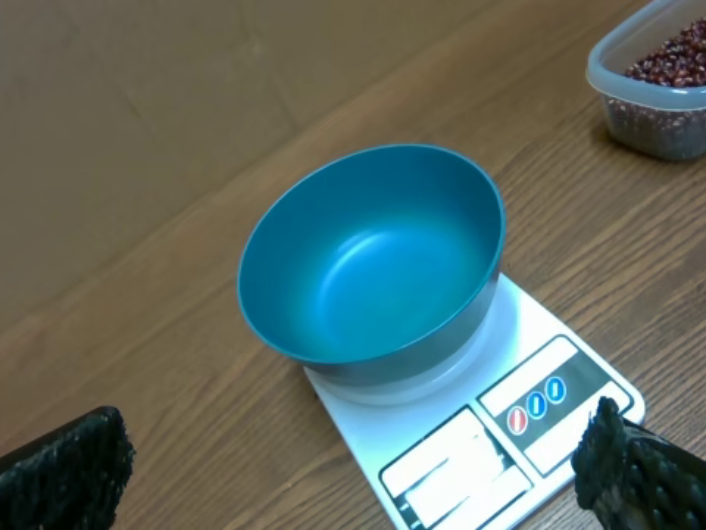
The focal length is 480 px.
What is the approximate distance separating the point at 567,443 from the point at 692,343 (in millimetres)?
104

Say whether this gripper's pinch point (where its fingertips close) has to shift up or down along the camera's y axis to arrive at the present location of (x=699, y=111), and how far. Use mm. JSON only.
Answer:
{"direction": "up", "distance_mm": 143}

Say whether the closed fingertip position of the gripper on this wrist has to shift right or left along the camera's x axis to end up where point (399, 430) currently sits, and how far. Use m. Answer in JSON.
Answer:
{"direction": "right", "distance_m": 0.027}

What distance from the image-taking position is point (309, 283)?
1.157 feet

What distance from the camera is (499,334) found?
0.30m

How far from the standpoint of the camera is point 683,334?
287 millimetres

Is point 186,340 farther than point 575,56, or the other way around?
point 575,56

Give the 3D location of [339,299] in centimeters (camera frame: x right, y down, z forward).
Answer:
(-1.0, 2.5, 34.8)

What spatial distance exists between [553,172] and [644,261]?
0.382ft

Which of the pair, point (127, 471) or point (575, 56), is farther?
point (575, 56)

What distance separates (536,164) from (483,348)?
205 mm

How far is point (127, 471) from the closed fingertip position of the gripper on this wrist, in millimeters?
48

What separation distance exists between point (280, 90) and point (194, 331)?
30.4 centimetres

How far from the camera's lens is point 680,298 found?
0.30 m

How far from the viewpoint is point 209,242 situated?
0.53 meters

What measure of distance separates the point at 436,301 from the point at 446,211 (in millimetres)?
66

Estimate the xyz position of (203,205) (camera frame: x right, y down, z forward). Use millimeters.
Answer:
(-179, -71, 576)

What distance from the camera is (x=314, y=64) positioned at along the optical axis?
0.57 metres

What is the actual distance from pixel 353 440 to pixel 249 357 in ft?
0.45

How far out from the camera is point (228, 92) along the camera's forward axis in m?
0.54

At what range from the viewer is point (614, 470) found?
0.09 metres

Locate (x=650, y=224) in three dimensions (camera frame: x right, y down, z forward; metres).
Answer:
(0.218, -0.030, 0.343)

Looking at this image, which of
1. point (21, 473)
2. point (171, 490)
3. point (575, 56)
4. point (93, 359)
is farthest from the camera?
point (575, 56)

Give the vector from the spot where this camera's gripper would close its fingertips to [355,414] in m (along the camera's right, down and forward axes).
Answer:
(0.000, 0.062, 0.211)

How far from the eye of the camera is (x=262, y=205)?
53.2cm

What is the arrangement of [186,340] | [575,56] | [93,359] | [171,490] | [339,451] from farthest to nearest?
1. [575,56]
2. [93,359]
3. [186,340]
4. [171,490]
5. [339,451]

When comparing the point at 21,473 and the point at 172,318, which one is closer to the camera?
the point at 21,473
